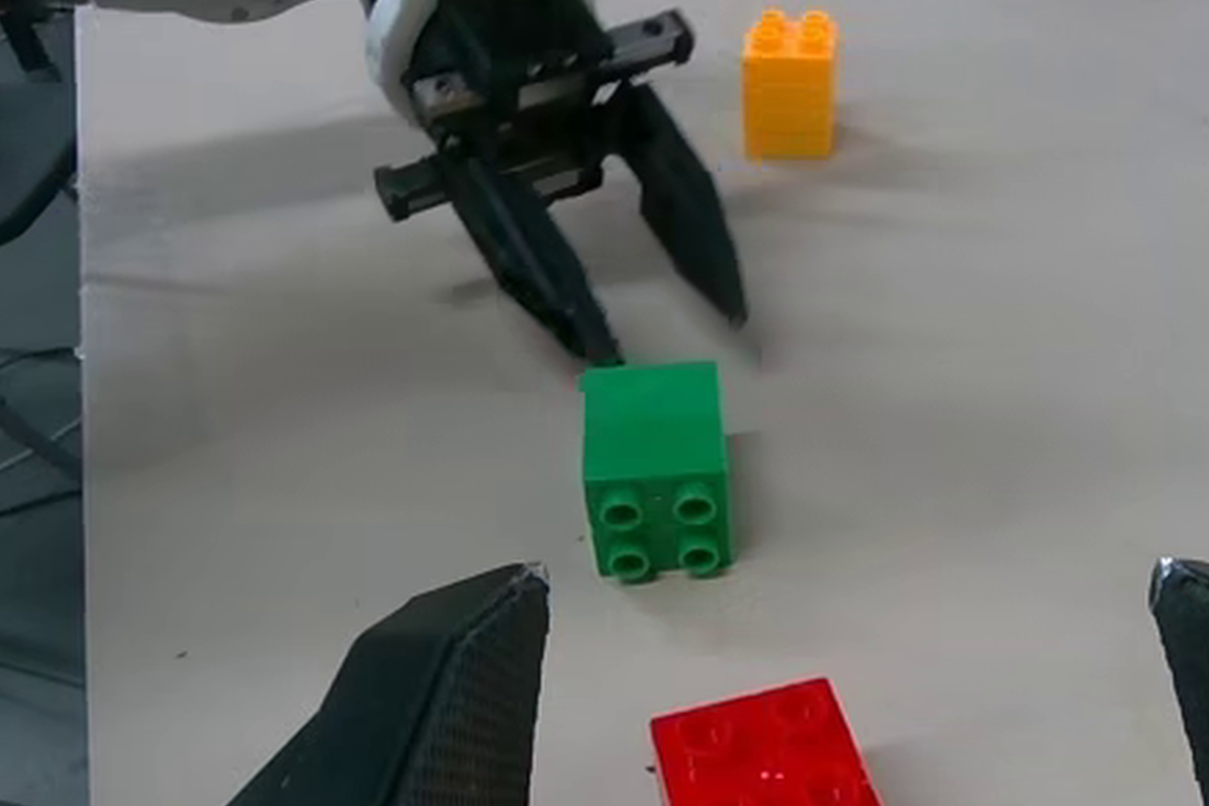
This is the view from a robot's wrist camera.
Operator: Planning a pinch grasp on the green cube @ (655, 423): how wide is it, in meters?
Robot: 0.030 m
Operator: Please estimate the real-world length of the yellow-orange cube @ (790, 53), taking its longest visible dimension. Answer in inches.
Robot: 1.8 in
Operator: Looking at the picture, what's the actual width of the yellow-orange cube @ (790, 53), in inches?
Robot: 1.2 in
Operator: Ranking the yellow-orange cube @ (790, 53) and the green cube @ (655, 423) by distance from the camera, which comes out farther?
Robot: The yellow-orange cube
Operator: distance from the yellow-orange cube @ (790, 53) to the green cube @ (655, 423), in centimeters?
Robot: 18.7 cm
